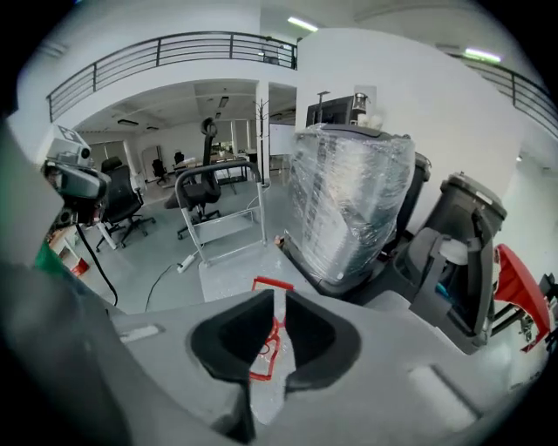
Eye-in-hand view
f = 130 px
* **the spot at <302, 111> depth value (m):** 2.48
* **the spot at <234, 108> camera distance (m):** 4.35
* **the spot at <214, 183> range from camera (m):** 1.27
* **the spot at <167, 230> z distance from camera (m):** 1.54
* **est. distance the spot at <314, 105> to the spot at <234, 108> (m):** 4.50
